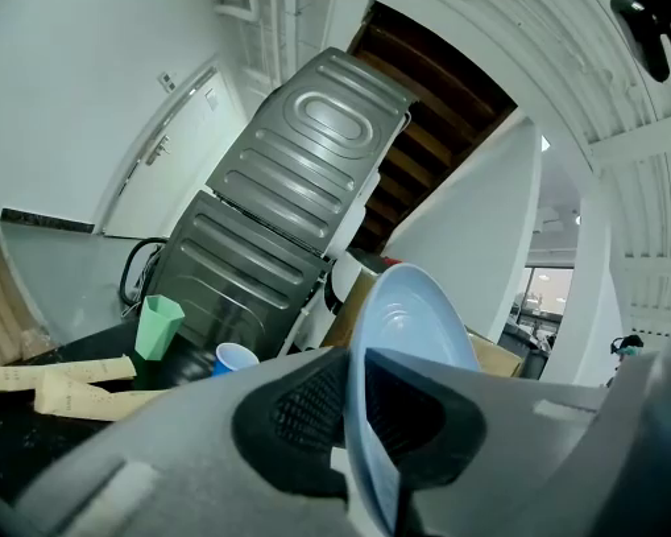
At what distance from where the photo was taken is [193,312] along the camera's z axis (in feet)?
1.946

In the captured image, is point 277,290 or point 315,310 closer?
point 277,290

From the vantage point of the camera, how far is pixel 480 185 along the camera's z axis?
120.7 cm

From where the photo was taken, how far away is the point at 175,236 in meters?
0.565

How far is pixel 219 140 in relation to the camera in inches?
88.30

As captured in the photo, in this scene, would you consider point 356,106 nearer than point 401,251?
Yes

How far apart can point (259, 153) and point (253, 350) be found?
2.159ft

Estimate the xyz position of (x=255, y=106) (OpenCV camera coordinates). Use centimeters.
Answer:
(-119.5, -229.0, 223.5)

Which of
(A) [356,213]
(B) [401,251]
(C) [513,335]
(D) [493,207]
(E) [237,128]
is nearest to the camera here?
(A) [356,213]

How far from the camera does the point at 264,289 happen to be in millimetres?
627

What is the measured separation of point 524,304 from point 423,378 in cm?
629.2

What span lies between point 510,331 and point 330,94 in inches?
57.24

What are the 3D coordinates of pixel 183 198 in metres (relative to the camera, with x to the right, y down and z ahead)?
(-2.116, -0.924, 2.311)

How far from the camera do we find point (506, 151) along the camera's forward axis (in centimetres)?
102.4

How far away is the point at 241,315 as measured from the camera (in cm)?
62.1

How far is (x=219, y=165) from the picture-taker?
0.567 m

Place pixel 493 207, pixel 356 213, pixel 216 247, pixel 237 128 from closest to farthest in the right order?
pixel 216 247 < pixel 356 213 < pixel 493 207 < pixel 237 128

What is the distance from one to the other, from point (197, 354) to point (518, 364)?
3.114ft

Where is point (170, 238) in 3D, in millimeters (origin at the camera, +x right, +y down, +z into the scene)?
(-553, -91, 563)

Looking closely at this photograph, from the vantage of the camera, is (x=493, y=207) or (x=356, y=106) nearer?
(x=356, y=106)

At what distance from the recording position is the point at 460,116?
1144mm

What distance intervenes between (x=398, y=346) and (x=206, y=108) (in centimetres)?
281.7

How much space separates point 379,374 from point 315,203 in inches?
23.91
